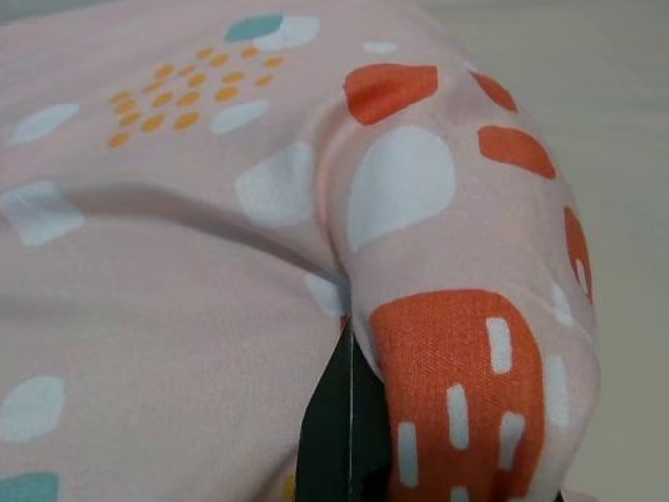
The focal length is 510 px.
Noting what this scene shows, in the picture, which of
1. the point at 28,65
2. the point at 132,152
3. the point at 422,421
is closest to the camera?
the point at 422,421

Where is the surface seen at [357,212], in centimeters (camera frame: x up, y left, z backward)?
(0.7, -0.4, -9.2)

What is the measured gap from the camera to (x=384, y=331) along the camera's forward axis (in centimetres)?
7.0

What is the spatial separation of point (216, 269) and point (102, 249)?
2.8cm

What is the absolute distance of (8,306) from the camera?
0.113 m

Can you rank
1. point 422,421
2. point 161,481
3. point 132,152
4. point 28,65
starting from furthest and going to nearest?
point 28,65 > point 132,152 > point 161,481 > point 422,421

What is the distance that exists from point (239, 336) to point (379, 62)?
79 mm

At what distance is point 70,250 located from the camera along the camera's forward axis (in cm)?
12.0

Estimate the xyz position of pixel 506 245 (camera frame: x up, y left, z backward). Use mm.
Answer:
(1, -26, -75)

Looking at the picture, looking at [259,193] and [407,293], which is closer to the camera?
[407,293]

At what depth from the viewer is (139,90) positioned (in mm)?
156

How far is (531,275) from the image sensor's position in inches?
2.83

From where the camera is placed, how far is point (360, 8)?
168 mm

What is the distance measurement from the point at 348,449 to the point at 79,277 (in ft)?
0.253

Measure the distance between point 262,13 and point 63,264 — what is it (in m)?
0.109

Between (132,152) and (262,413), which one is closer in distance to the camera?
(262,413)

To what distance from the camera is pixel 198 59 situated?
0.161m

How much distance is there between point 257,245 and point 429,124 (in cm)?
4.5

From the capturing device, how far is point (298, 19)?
16.6cm

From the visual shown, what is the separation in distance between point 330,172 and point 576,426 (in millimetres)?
67

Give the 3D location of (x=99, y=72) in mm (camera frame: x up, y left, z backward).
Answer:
(60, 79, -173)

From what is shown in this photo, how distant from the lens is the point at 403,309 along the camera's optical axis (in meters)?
0.070

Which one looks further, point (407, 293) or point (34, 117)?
point (34, 117)
